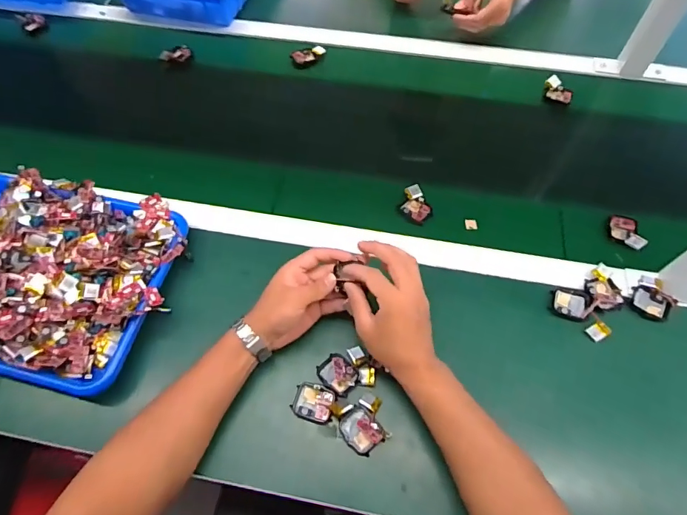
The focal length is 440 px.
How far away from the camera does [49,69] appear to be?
1312 millimetres

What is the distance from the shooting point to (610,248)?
1.949 feet

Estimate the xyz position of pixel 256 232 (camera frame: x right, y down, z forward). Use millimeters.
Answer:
(-122, -35, 620)

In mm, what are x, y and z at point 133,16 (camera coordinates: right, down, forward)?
(-413, -474, 865)

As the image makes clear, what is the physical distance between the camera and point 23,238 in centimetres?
50.9

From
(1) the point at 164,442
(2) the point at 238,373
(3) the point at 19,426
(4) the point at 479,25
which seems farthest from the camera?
(4) the point at 479,25

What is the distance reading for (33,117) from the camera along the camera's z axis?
55.61 inches

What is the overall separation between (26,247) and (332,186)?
0.38 meters

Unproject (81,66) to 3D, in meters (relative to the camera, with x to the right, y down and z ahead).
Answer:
(-0.800, -0.583, 1.344)

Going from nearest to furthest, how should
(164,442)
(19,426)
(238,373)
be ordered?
(164,442)
(238,373)
(19,426)

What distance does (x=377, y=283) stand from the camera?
1.489ft

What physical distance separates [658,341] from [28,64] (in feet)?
5.30

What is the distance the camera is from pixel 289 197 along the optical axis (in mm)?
642

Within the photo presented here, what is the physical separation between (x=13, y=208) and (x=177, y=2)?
19.13 inches

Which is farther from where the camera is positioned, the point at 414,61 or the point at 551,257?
the point at 414,61

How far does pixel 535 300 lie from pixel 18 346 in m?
0.61

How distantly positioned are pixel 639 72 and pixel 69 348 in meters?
0.94

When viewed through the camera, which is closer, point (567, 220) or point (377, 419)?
point (377, 419)

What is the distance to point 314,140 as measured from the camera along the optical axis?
0.84 metres

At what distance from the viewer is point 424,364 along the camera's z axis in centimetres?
45.1

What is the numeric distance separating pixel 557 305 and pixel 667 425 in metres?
0.17

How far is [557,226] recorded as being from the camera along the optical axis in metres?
0.61

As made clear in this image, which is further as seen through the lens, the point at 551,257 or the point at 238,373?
the point at 551,257
